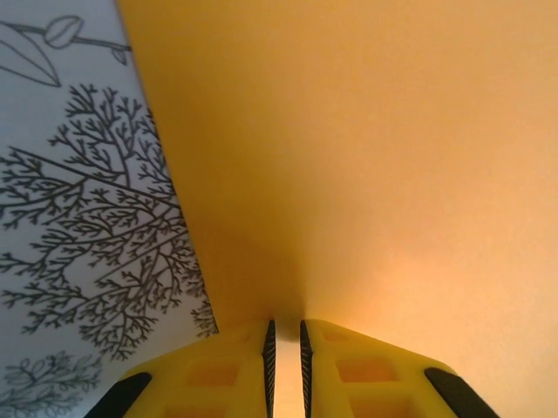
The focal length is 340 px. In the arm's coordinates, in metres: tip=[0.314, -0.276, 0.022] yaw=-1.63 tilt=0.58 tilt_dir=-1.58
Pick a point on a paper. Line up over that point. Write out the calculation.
Paper: pixel (103, 292)
Going straight down, the gripper lands at: (283, 327)
Gap right in the image ≈ -0.040 m
Gap up in the image ≈ 0.027 m
Image right, in the arm's axes = (cos(yaw), sin(yaw)) = (cos(-1.63), sin(-1.63)) = (-0.059, -0.998)
Image up, in the arm's axes = (-sin(yaw), cos(yaw)) = (0.998, -0.059)
Move = gap right × image right + gap up × image up = -0.040 × (-0.059, -0.998) + 0.027 × (0.998, -0.059) = (0.029, 0.038) m
Target = tip + move = (0.314, -0.276) + (0.029, 0.038) = (0.343, -0.238) m
Distance to move = √(0.029² + 0.038²) = 0.048 m
Already lined up (within 0.02 m)? 0.048 ≥ 0.02, so no
